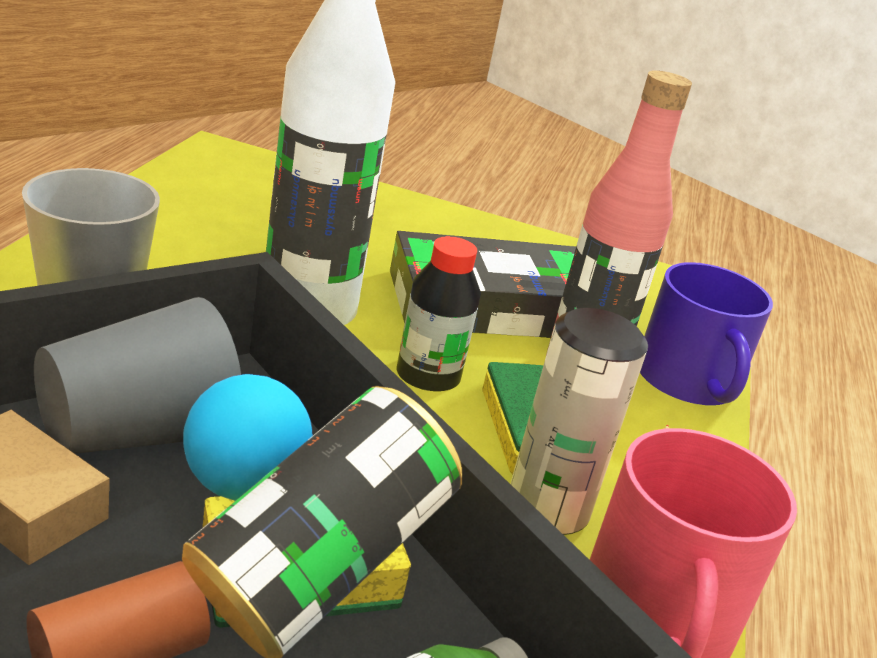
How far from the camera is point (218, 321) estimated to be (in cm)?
59.2

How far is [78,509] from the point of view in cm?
53.3

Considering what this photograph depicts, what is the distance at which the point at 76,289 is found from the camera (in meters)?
0.617

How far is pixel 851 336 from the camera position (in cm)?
277.1

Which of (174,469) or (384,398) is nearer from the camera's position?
(384,398)

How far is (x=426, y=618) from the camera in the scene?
538mm

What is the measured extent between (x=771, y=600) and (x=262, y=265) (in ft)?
4.656

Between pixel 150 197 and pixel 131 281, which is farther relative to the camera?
pixel 150 197

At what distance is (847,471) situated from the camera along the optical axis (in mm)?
2198

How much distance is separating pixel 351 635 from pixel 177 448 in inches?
6.81

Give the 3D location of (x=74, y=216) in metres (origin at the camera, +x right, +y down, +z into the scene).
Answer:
(-0.250, -0.078, 0.703)

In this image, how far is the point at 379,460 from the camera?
459mm

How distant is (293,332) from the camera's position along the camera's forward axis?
0.664m

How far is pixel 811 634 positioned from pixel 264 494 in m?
1.546

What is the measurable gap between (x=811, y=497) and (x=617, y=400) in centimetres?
169.0

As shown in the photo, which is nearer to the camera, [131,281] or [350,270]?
[131,281]

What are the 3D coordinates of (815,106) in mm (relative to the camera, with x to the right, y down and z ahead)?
(1206, -713, 3269)
